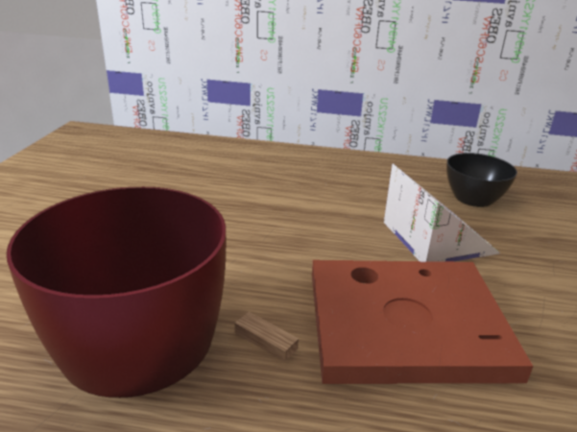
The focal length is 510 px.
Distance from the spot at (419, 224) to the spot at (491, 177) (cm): 27
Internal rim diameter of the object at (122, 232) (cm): 18
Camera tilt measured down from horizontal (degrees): 30
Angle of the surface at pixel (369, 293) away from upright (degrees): 90
